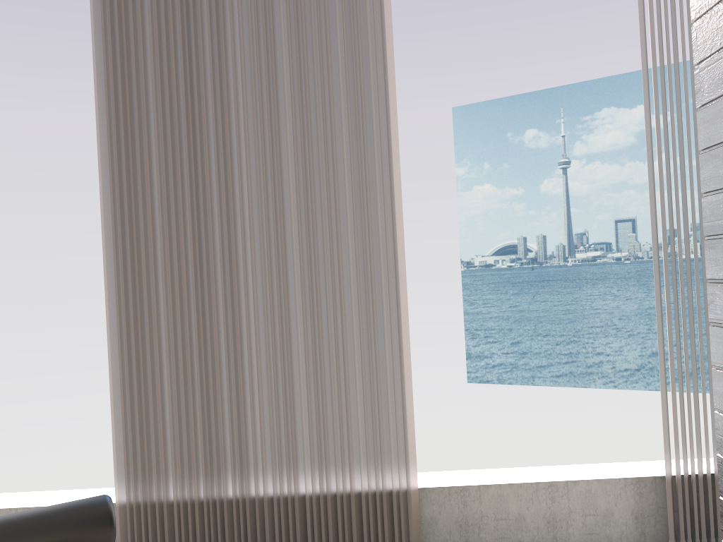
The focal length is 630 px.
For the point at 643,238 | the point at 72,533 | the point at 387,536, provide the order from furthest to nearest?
1. the point at 643,238
2. the point at 387,536
3. the point at 72,533

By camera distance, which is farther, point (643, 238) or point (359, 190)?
point (643, 238)

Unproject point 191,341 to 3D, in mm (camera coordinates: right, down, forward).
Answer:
(-632, 262, 2332)

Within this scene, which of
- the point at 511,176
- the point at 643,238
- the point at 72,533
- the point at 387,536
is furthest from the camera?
the point at 511,176

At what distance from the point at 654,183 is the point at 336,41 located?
1.30m

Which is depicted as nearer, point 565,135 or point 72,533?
point 72,533

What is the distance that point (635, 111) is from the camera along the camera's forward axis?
2877 cm

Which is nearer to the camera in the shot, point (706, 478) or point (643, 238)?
point (706, 478)

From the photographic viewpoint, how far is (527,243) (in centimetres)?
3148

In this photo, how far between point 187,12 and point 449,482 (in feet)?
6.71

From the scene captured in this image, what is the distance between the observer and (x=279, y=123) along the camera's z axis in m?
2.33

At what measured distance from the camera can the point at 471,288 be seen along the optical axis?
3304 centimetres

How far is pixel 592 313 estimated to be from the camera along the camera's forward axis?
29.9 meters

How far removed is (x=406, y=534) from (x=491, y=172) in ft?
103

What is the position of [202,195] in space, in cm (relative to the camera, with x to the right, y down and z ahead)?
(-59, -28, 232)

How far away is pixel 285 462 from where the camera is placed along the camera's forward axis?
2.34 metres

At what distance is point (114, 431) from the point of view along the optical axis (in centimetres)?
232

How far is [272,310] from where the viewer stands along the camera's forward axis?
232 centimetres

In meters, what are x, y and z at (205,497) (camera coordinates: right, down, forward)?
(-0.58, 0.84, 2.32)

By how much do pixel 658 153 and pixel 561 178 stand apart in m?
29.8

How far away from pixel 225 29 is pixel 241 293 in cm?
99

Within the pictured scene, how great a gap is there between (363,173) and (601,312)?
97.6 feet

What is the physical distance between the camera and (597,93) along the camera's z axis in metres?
29.6
